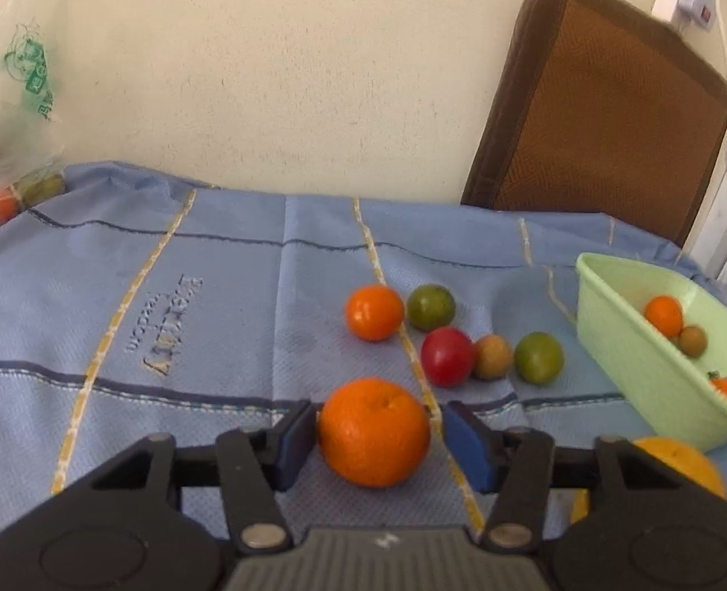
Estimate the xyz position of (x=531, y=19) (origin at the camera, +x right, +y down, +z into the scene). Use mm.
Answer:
(147, -253, 295)

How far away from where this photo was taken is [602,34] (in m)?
0.303

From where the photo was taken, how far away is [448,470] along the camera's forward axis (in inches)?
6.10

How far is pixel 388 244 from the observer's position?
1.058ft

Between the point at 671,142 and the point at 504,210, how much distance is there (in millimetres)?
253

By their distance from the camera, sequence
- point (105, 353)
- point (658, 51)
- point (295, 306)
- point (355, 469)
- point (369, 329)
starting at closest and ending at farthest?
point (355, 469), point (105, 353), point (369, 329), point (295, 306), point (658, 51)

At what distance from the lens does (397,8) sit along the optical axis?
1.006ft

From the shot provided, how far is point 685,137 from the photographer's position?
38.5 centimetres

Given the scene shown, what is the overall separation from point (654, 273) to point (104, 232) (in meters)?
0.445

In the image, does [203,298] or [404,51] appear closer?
[203,298]

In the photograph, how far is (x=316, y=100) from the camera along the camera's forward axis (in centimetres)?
34.8

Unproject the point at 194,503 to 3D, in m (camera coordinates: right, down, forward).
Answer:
(-0.058, 0.069, 0.120)

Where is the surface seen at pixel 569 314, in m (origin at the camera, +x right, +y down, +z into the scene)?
(0.157, 0.013, 0.293)

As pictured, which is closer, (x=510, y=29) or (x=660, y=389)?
(x=660, y=389)

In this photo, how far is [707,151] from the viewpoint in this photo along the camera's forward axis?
400mm

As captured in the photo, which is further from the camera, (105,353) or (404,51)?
(404,51)

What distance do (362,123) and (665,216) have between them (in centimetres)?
42.2

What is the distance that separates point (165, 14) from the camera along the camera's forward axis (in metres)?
0.275

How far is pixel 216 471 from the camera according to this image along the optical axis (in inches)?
3.50

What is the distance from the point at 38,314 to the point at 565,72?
46.1 cm

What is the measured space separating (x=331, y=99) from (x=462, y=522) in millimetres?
345

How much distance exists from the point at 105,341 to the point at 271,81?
0.267 meters

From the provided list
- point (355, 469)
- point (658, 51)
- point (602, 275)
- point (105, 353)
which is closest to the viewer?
point (355, 469)
